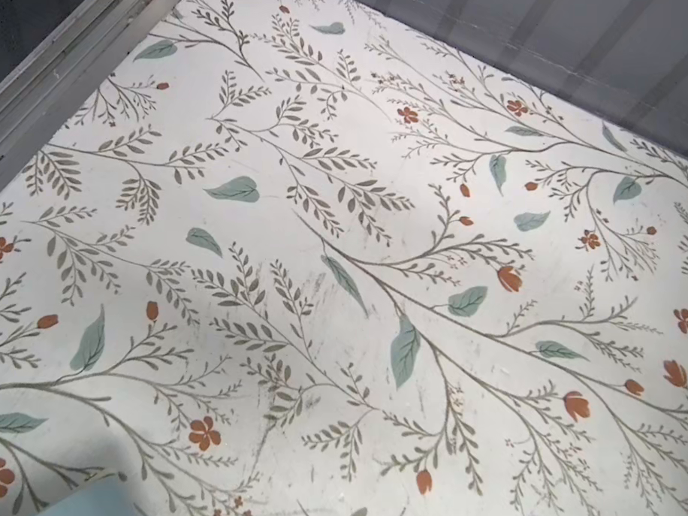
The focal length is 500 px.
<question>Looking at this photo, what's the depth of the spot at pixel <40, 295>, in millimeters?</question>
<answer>From where the picture was taken, the spot at pixel <40, 295> is about 231 mm away.</answer>
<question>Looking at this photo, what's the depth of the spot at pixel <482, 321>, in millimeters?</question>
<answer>From where the picture was taken, the spot at pixel <482, 321> is about 306 mm away.</answer>
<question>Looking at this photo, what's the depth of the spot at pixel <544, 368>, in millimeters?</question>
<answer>From where the picture was taken, the spot at pixel <544, 368> is about 304 mm away.</answer>
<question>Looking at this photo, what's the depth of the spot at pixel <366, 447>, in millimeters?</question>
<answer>From where the picture was taken, the spot at pixel <366, 447> is about 250 mm away.</answer>
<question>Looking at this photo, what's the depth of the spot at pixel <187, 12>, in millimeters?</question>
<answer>From where the picture was taken, the spot at pixel <187, 12> is about 355 mm away.</answer>
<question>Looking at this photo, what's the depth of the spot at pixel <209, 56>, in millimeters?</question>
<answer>From where the picture was taken, the spot at pixel <209, 56> is about 340 mm away.</answer>
